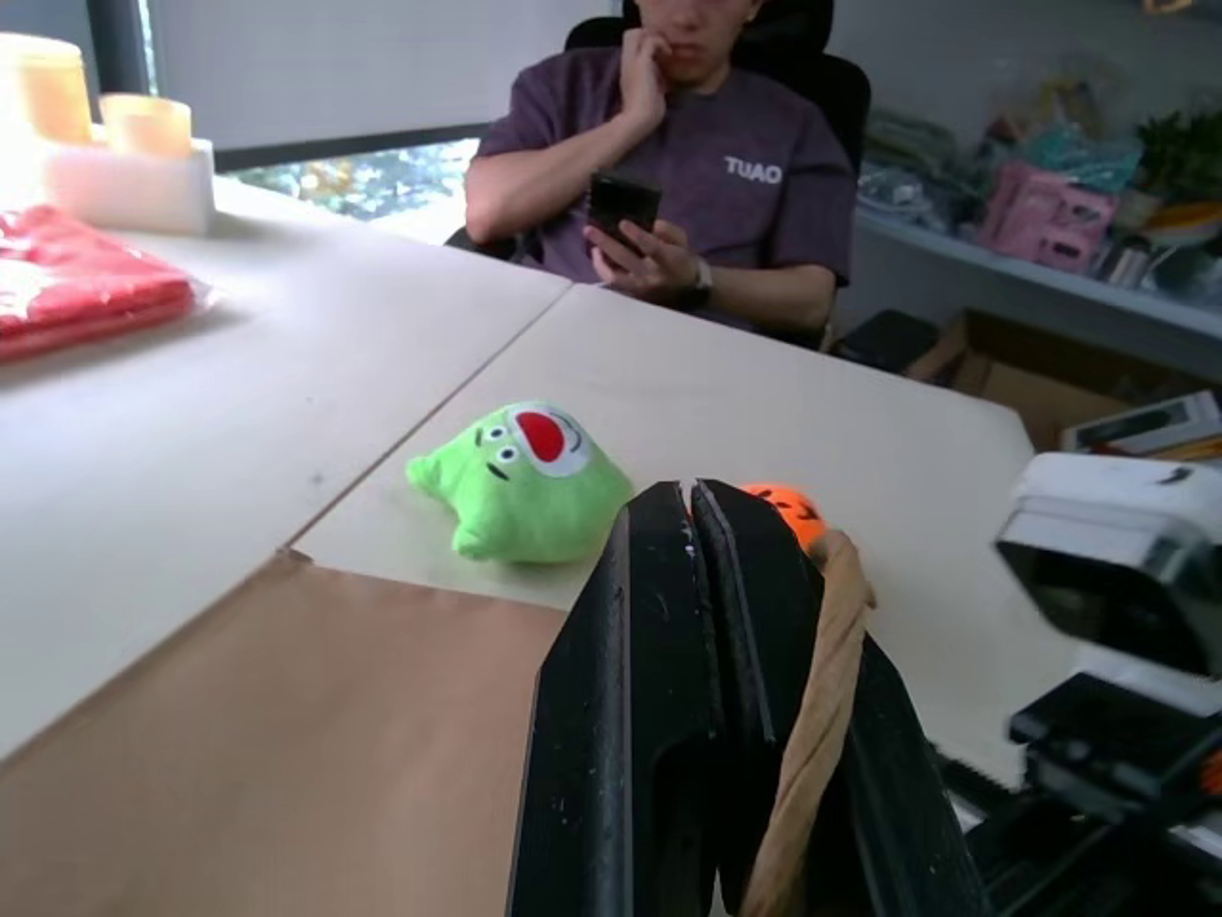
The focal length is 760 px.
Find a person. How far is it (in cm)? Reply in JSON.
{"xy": [671, 161], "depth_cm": 102.5}
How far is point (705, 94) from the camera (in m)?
1.04
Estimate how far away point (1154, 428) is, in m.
1.28
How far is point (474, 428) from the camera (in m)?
0.36
